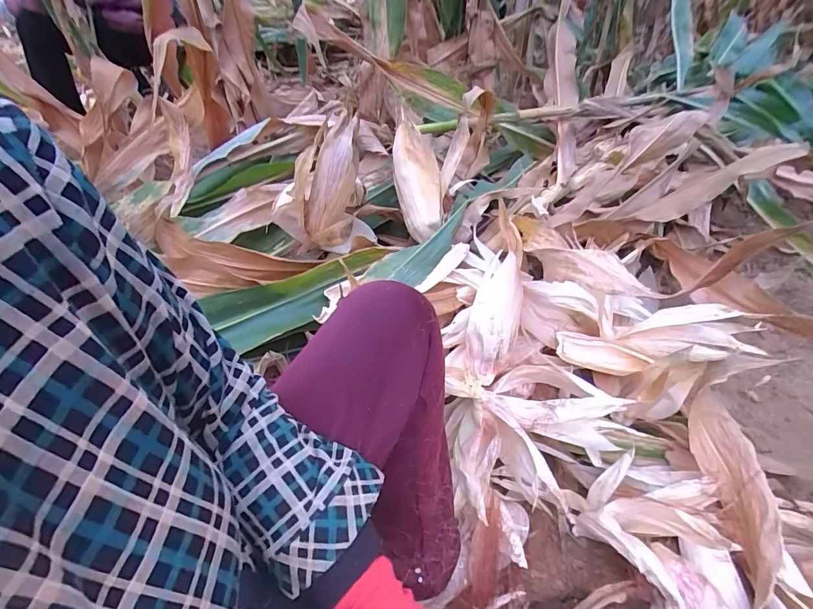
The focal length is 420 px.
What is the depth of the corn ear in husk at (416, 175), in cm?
82.8
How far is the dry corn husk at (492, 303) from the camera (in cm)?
65.7
